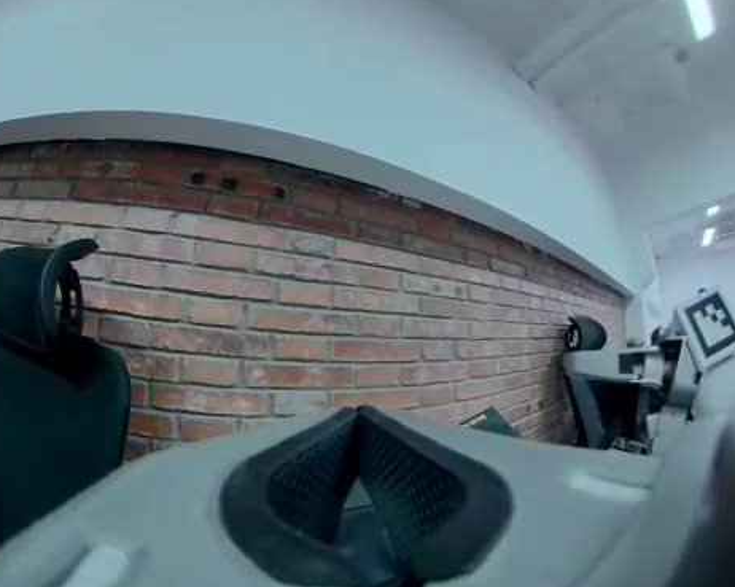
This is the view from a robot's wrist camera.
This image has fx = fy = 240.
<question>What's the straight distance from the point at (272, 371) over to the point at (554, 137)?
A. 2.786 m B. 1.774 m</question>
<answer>B. 1.774 m</answer>
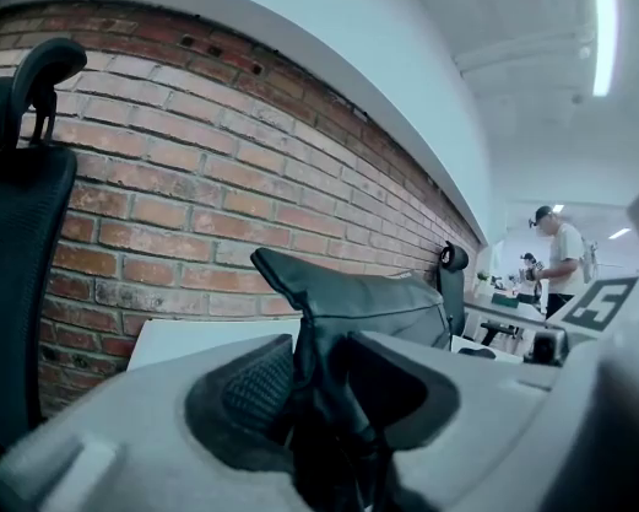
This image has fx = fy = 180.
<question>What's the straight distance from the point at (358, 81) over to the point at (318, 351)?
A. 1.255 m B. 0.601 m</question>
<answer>B. 0.601 m</answer>
